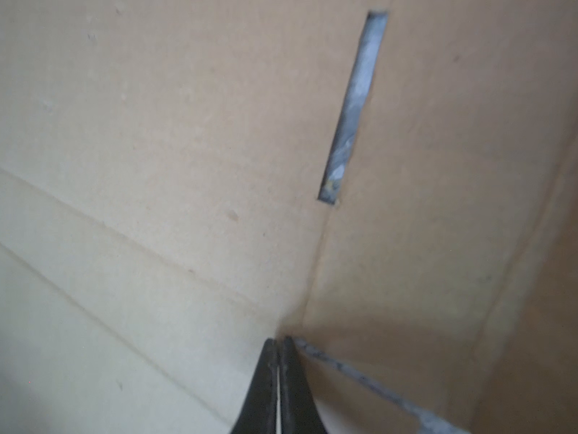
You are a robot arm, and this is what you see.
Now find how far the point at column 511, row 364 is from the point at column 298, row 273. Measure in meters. 0.066 m
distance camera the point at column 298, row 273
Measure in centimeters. 9.3 cm
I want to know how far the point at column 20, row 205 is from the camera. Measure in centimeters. 15.6 cm
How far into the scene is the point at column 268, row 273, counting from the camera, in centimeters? 9.7 cm
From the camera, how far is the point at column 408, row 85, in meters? 0.075 m
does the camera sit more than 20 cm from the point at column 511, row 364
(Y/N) N
